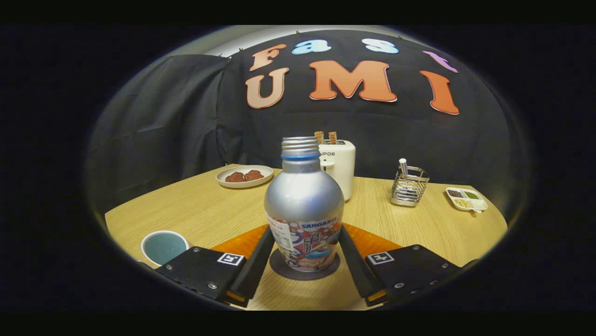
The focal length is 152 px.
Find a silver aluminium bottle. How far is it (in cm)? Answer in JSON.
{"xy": [303, 196], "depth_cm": 10.1}
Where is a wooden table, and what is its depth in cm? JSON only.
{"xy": [195, 205], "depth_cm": 34.5}
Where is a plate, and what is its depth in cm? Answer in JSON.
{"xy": [245, 185], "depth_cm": 46.3}
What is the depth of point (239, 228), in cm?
27.2
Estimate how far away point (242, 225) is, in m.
0.283
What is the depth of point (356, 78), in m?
0.516
